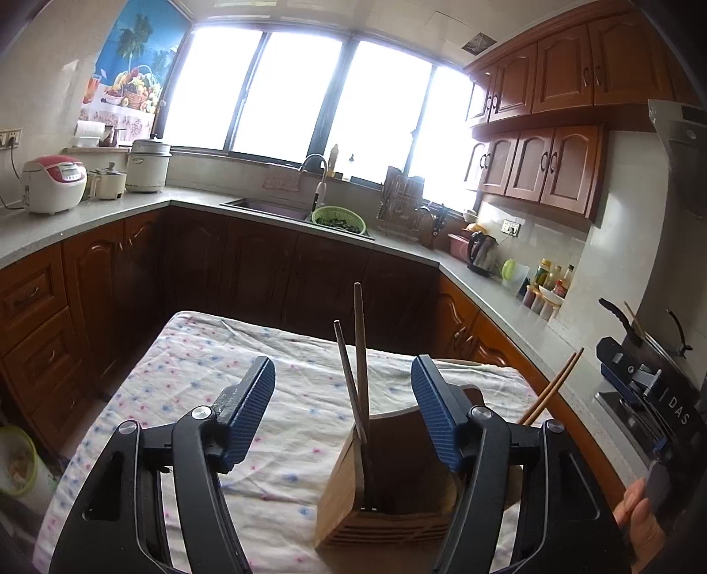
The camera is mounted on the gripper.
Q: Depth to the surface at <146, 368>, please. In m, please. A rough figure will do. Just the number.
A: 0.31
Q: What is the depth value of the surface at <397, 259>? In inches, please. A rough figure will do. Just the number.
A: 52
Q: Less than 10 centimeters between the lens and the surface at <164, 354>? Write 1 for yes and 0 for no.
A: 0
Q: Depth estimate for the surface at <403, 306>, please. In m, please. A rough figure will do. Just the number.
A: 1.40
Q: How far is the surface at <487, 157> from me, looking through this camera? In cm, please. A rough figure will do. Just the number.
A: 140
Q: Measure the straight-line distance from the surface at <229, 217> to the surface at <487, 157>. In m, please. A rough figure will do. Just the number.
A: 1.56
